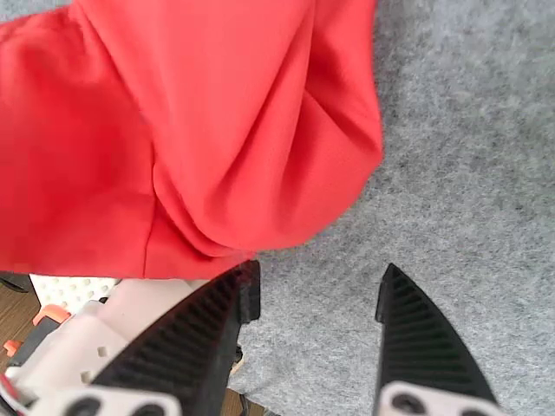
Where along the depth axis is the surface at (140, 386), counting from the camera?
7.8 centimeters
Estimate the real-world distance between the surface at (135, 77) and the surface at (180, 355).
12.4 centimeters
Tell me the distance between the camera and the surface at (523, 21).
14.2 centimeters
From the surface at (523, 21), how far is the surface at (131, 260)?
18.8 centimeters
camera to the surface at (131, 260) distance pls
18.3 centimeters
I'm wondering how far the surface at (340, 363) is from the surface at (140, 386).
18.8 centimeters
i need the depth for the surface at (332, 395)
25.9 centimeters
